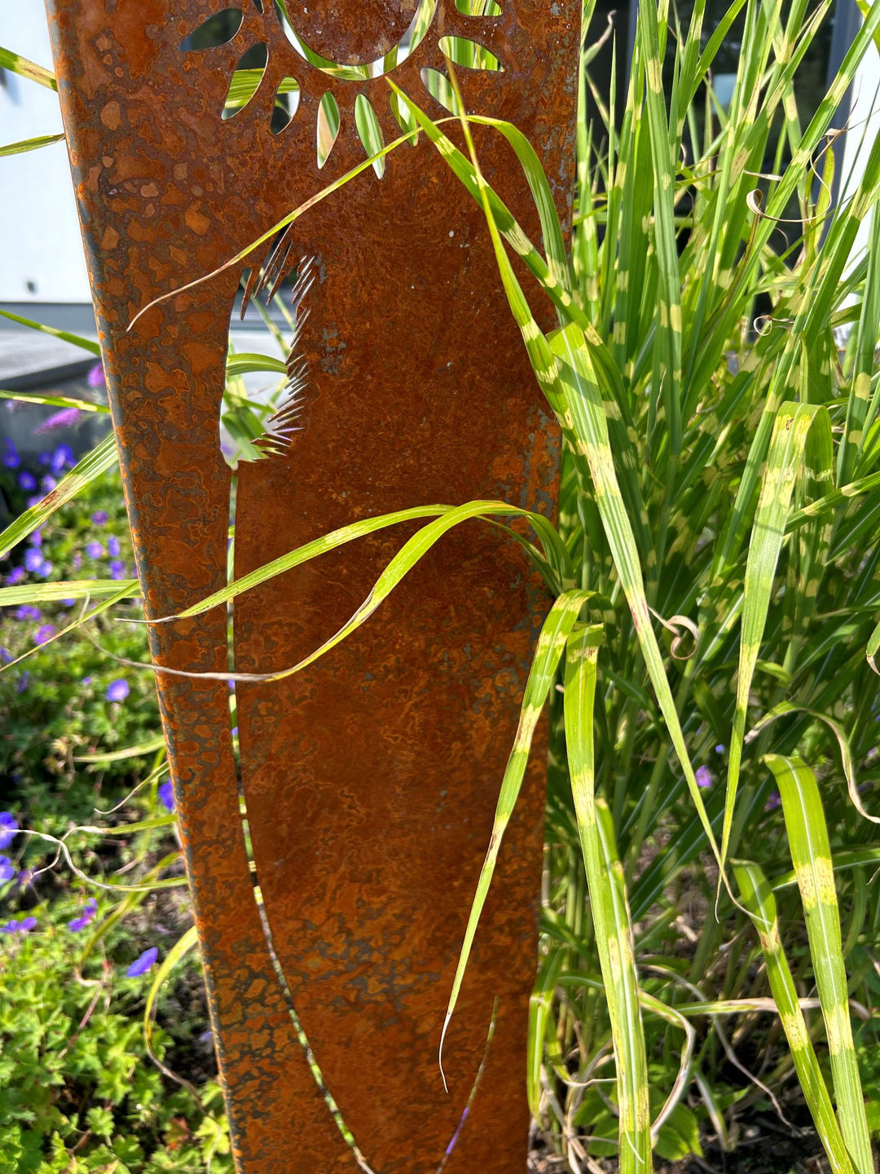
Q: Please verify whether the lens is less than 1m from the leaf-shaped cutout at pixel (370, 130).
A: yes
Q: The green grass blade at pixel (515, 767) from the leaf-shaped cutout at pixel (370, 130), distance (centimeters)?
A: approx 41.4cm
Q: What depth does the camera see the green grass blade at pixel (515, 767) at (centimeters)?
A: About 65.3cm.
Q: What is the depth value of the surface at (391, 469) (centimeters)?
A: Its depth is about 71.6cm.
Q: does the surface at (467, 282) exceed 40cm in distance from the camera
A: yes
